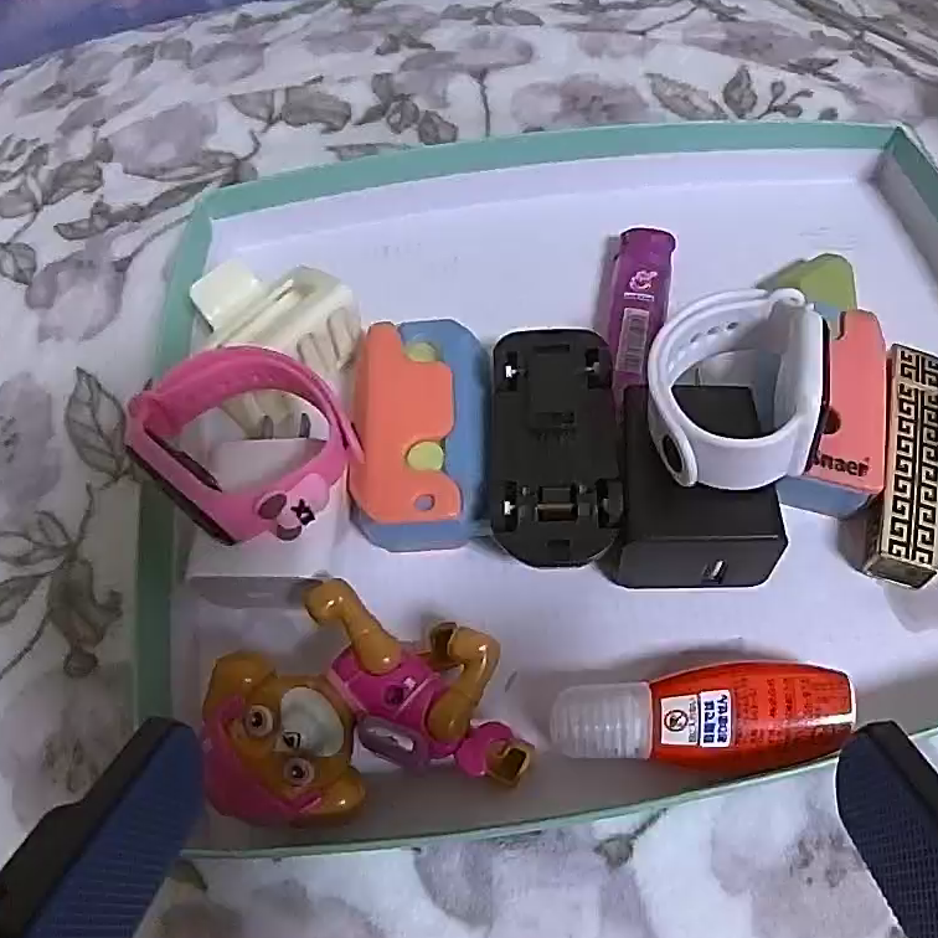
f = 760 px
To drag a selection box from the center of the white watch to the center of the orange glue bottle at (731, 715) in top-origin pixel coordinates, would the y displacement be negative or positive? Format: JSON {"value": "positive"}
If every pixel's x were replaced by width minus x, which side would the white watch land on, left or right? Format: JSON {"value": "left"}
